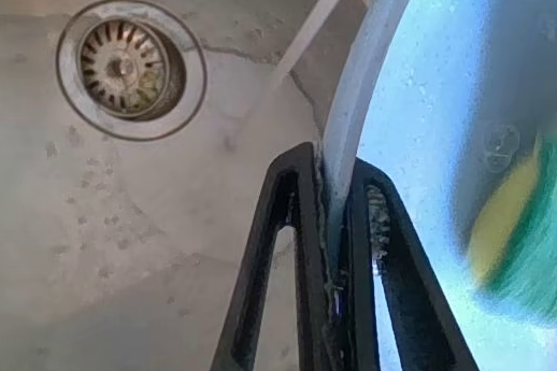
What's the range from the camera to the drain strainer near (129, 59), in cm? -> 54.6 centimeters.
I need the width of the drain strainer near (129, 59). (Unit: cm) -> Maybe 11.4 centimeters.
